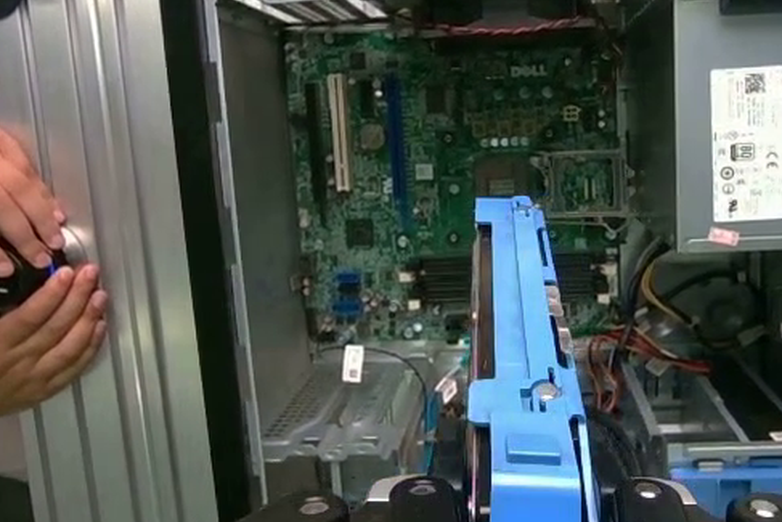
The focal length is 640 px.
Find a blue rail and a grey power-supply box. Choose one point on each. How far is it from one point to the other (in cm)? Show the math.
Blue rail: pixel (524, 325), depth ≈ 17.1 cm
Grey power-supply box: pixel (753, 132), depth ≈ 32.1 cm
Gap in the image plane ≈ 14.5 cm
Depth gap = 32.1 − 17.1 = 15.0 cm
Total distance = √(gap in the image plane² + depth gap²) = √(14.5² + 15.0²) = 20.9 cm
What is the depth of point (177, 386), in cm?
53.7
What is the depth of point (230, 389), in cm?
34.2
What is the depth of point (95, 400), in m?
0.54
